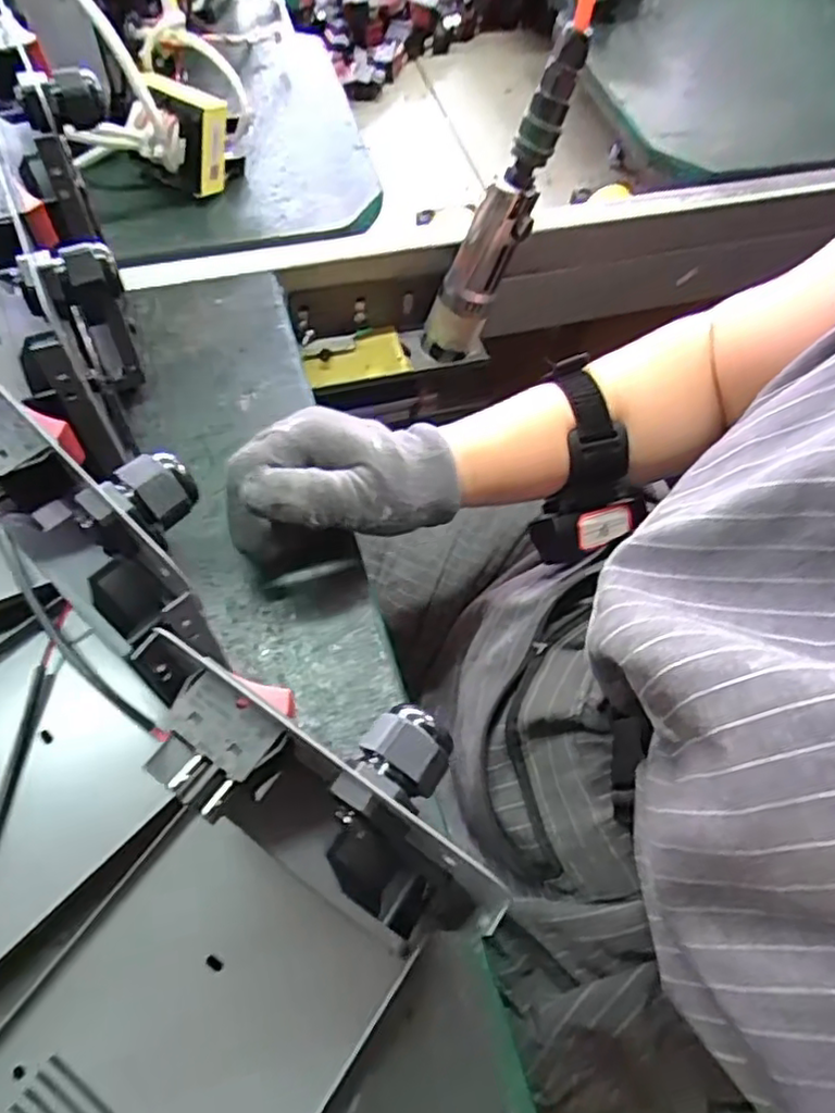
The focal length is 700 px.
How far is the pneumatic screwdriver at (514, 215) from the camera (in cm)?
48.5
